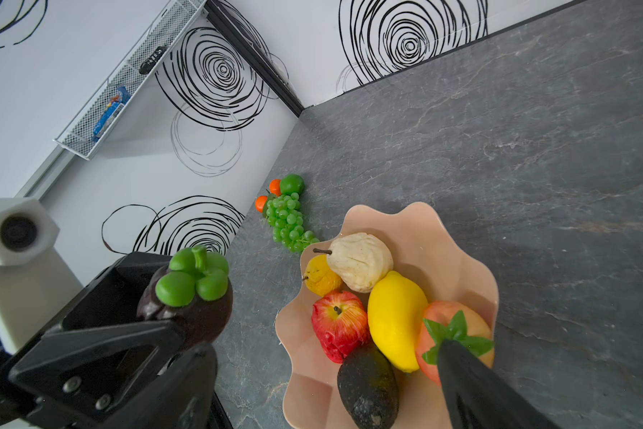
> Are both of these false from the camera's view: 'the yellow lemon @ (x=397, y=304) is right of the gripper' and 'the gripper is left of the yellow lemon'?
no
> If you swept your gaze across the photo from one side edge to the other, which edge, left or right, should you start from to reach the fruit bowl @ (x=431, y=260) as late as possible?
left
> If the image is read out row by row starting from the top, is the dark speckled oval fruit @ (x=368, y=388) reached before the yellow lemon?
no
